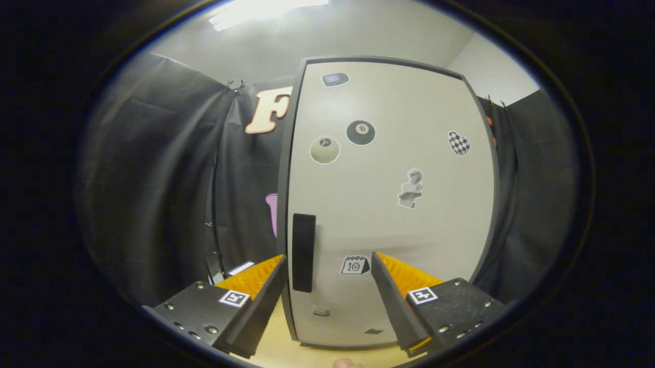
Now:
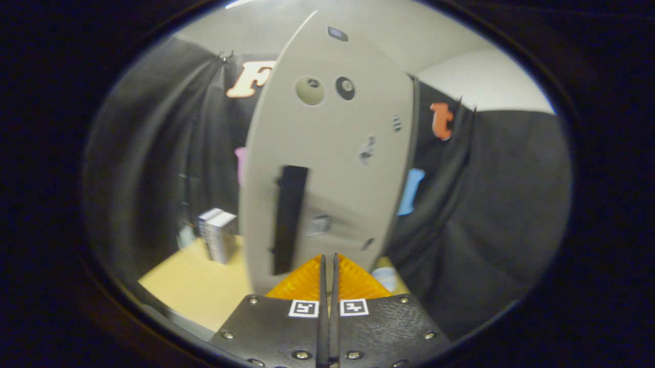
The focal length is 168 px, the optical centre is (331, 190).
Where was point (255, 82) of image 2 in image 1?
[274, 113]
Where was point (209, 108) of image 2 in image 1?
[228, 147]
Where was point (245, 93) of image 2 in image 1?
[265, 128]
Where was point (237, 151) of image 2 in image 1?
[268, 198]
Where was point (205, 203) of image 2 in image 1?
[237, 252]
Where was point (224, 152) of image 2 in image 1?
[252, 198]
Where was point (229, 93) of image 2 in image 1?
[248, 129]
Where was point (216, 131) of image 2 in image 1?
[240, 174]
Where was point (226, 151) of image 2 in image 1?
[255, 196]
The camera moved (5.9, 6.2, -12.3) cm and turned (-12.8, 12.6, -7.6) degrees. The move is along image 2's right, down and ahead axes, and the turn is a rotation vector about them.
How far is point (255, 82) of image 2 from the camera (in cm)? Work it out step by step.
Match in image 1: (274, 113)
Lens distortion: too large to triangulate
Depth by eye: about 65.3 cm
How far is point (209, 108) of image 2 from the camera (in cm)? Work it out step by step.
Match in image 1: (228, 147)
Lens distortion: too large to triangulate
Depth by eye: about 65.4 cm
